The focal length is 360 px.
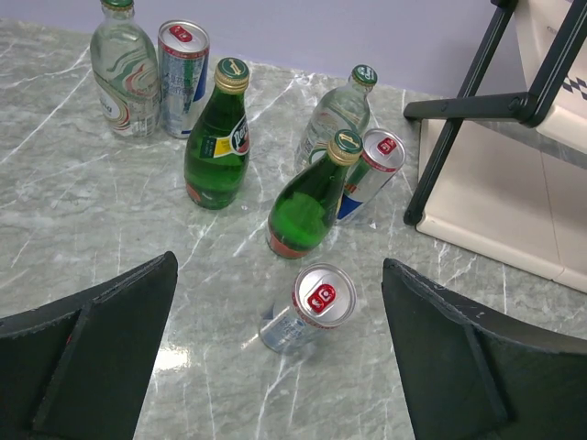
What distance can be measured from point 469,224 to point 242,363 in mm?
363

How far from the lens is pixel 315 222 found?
0.353 metres

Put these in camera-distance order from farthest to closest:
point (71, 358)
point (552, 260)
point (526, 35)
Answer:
1. point (552, 260)
2. point (526, 35)
3. point (71, 358)

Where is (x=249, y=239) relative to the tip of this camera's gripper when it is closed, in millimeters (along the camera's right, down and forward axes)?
(-45, 3, 281)

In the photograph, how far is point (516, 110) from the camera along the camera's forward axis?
32.5cm

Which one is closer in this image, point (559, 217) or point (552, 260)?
point (552, 260)

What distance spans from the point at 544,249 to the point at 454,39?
36.1cm

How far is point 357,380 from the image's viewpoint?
0.389m

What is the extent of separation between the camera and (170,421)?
12.80 inches

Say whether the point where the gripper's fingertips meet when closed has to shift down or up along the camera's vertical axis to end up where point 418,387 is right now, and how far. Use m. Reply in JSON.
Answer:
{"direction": "down", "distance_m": 0.031}

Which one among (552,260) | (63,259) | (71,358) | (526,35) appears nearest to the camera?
(71,358)

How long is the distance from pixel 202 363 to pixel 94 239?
0.174 meters

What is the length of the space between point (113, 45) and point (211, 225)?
8.19 inches

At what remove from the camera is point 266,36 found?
1.793 ft

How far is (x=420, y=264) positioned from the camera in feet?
1.588

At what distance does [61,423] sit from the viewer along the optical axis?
79 millimetres

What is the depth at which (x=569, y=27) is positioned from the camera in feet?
1.032

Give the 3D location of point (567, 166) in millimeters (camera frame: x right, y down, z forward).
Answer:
(502, -102, 648)

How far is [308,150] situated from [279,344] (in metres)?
0.231

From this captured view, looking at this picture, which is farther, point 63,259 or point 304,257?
point 304,257

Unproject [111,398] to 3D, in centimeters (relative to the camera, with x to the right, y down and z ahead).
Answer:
(-5.0, 4.9, 9.8)

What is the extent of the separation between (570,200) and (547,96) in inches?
15.24

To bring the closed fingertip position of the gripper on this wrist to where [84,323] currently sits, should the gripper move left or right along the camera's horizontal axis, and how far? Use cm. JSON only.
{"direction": "left", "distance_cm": 4.4}

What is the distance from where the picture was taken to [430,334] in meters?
0.097

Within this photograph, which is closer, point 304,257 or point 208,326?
point 208,326

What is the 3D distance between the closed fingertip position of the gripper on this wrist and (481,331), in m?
0.087

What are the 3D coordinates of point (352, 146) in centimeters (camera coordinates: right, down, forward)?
(4.8, -6.1, 28.6)
